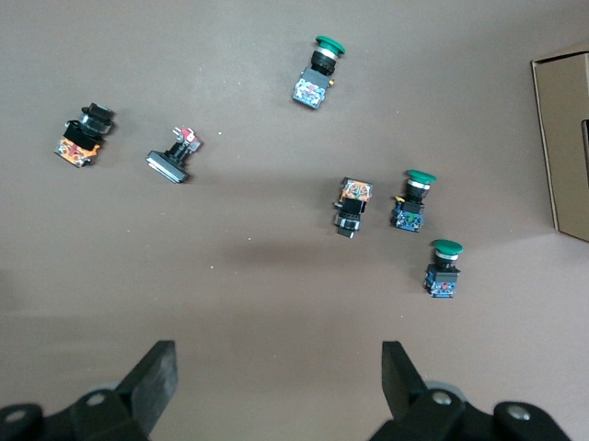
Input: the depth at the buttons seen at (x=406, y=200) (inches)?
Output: Around 18.6in
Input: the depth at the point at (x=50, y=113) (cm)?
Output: Around 43.5cm
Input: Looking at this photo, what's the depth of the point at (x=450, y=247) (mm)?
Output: Around 486mm
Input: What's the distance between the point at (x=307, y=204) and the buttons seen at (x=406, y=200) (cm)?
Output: Around 13.1cm
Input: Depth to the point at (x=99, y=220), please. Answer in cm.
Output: Around 47.2cm
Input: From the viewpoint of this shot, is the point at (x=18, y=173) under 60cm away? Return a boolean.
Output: True
